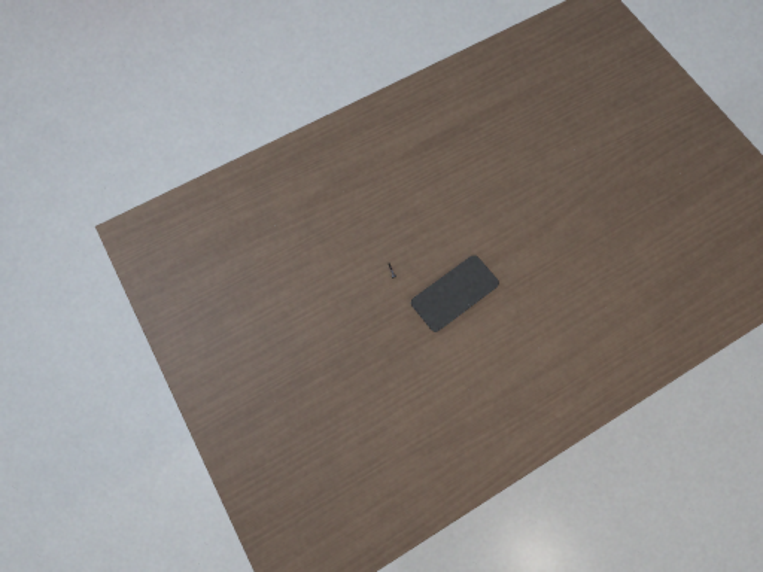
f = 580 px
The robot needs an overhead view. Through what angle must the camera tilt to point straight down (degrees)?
19
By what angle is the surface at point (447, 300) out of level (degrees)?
0
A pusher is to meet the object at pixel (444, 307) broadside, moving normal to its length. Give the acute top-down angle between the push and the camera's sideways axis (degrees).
52
